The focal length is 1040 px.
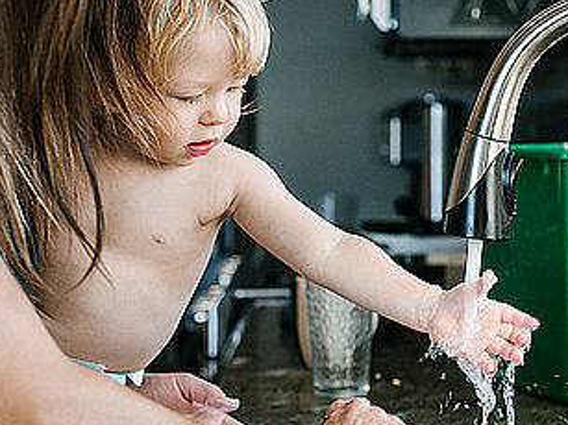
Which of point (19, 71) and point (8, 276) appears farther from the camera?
point (19, 71)

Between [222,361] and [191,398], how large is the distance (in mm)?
469

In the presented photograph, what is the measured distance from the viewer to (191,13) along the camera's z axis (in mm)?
1050

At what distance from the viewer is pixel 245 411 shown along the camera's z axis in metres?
1.29

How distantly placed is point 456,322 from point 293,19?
2.31 meters

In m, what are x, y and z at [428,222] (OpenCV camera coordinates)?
(0.41, 0.03, 2.91)

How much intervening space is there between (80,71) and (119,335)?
351mm

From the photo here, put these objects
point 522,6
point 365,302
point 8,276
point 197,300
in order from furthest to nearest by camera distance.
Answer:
point 522,6
point 197,300
point 365,302
point 8,276

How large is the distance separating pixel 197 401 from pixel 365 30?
2.22 metres

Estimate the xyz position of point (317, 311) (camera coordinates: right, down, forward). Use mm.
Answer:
(43, 129, 1348)

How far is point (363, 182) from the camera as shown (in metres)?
3.23

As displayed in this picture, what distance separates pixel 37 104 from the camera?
78 cm

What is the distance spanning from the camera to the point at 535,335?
51.5 inches

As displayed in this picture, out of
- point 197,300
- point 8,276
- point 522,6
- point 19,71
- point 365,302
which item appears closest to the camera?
point 8,276

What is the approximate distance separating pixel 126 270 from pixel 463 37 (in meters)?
1.85

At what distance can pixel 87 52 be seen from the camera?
1059 millimetres

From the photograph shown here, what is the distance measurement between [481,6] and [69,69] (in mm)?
2140

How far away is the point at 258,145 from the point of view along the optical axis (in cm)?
328

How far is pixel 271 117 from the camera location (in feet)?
10.7

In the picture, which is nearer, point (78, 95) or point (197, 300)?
point (78, 95)

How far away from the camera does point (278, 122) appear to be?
3.25 metres

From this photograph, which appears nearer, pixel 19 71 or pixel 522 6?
pixel 19 71

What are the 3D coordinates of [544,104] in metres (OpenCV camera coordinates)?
(0.76, -0.32, 3.01)
